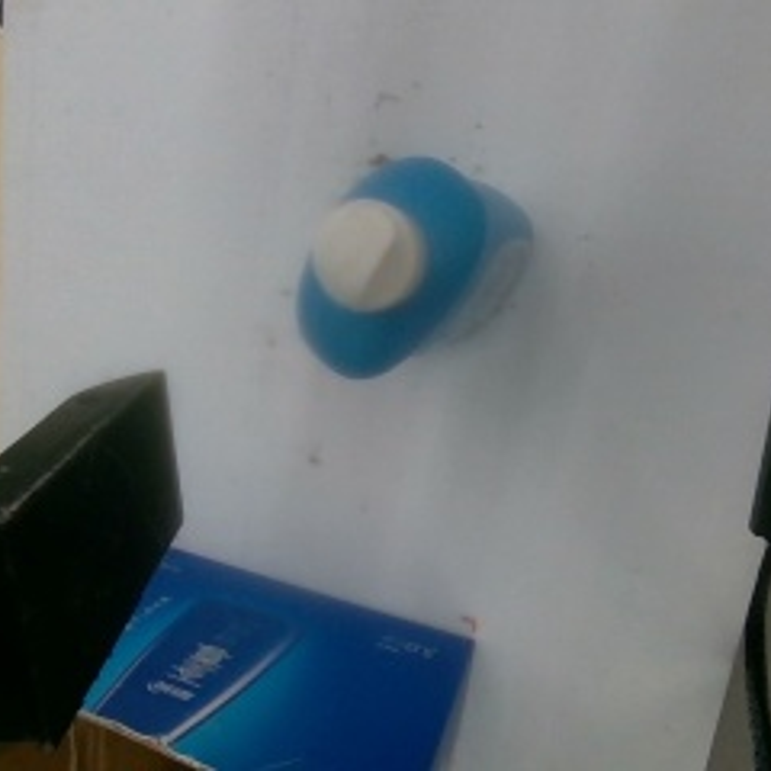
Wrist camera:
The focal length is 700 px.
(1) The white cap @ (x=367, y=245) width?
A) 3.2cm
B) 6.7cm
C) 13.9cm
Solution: A)
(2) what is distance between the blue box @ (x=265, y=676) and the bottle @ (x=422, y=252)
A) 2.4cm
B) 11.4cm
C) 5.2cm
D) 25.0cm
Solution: D)
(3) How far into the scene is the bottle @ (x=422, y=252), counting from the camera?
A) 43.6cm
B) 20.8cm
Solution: B)
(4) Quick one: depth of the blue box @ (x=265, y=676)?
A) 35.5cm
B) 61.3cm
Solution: A)
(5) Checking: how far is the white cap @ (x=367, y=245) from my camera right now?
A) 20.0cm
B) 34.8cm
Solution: A)
